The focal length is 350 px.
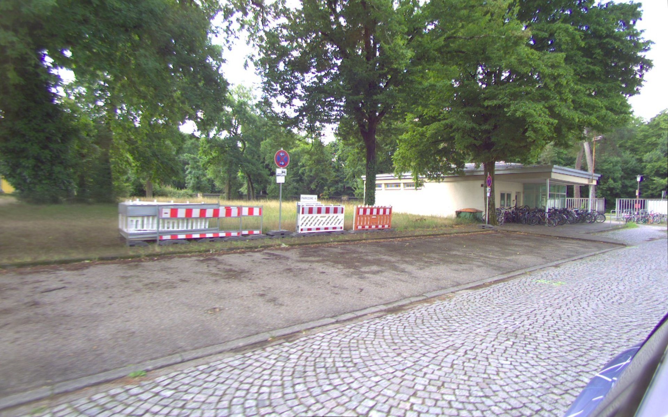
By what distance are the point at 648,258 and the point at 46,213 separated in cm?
1657

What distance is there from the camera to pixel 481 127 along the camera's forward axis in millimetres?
20562

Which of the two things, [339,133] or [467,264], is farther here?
[339,133]

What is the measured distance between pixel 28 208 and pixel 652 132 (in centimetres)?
8915

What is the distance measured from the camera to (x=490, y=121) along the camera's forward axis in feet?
56.7

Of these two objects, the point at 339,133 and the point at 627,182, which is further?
the point at 627,182

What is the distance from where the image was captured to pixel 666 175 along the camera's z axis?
61033 mm

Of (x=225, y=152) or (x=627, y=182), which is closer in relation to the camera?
(x=225, y=152)

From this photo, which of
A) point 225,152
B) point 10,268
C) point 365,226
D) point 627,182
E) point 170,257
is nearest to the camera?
point 10,268

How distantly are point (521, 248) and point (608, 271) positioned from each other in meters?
3.70

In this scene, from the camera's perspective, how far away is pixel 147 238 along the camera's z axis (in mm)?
9459

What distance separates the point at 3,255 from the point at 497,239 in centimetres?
1566

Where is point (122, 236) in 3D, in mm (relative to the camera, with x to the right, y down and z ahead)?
(-5552, 836, 9257)

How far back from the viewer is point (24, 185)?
32.8 feet

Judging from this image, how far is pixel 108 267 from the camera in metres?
7.03

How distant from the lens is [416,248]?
429 inches

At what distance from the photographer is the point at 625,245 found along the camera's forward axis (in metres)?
14.2

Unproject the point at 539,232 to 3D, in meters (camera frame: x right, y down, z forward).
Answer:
(10.51, 1.34, 17.29)

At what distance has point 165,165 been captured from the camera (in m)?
32.9

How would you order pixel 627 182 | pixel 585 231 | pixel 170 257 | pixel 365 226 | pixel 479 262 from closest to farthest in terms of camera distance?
pixel 170 257 → pixel 479 262 → pixel 365 226 → pixel 585 231 → pixel 627 182

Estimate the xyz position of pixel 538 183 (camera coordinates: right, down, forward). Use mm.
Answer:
(16813, -1616, 27767)

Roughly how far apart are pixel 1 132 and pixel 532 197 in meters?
35.3

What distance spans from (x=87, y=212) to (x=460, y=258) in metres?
9.77
